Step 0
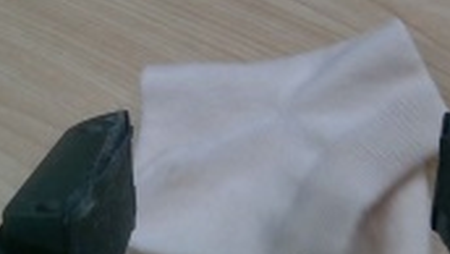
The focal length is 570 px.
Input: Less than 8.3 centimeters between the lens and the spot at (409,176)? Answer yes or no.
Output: No.
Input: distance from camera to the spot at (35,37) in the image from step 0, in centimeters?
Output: 22.7
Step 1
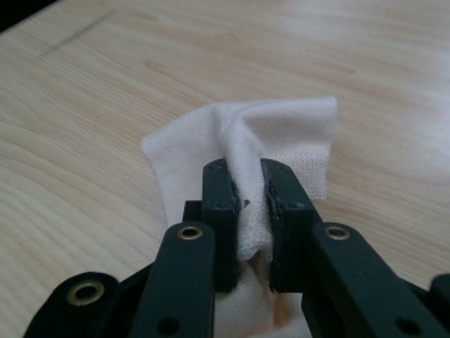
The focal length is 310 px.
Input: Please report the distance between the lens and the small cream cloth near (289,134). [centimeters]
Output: 12.3
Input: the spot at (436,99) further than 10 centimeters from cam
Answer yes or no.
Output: Yes.
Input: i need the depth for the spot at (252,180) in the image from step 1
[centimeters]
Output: 9.3
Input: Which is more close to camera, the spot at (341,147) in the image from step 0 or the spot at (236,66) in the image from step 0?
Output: spot at (341,147) in the image from step 0
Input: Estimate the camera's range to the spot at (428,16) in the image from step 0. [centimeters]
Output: 19.0
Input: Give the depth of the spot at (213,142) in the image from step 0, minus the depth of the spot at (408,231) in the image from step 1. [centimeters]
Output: 3.9
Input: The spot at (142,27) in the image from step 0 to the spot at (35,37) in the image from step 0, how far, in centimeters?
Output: 4.5
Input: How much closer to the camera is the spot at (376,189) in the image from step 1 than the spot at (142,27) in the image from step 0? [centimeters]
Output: 6.4
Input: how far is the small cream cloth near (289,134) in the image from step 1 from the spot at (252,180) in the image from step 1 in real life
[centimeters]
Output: 3.9
